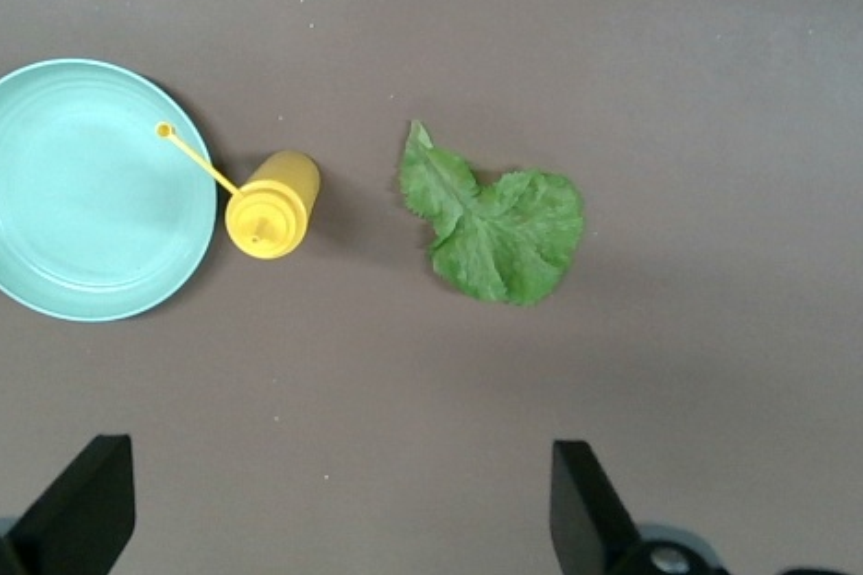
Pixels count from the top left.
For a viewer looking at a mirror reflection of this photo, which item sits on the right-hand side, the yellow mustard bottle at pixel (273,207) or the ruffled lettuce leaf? The yellow mustard bottle.
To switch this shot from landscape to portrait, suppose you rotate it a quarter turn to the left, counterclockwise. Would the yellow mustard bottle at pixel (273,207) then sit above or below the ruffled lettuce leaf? Below.
